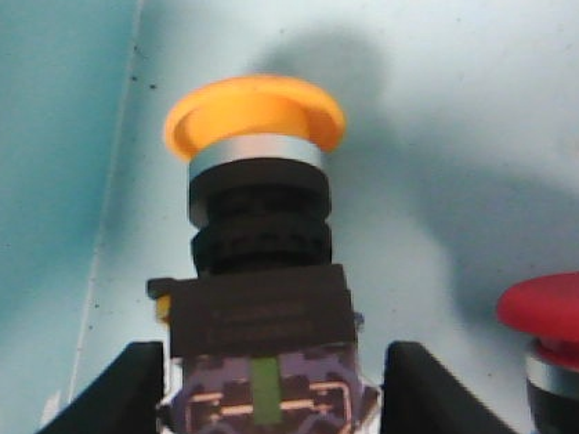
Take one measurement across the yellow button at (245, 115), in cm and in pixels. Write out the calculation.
True size: about 3.9 cm
Opposite edges: (166, 120), (340, 110)
Size in pixels = sqrt((340 - 166)^2 + (120 - 110)^2) = 174 px
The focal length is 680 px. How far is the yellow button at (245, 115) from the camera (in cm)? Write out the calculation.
Distance from the camera = focal length * true size / size in pixels = 680 * 3.9 / 174 = 15.2 cm
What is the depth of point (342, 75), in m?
0.17
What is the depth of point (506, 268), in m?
0.16
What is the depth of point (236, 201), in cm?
13.8
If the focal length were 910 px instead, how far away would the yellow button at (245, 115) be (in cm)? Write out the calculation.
Distance from the camera = focal length * true size / size in pixels = 910 * 3.9 / 174 = 20.4 cm
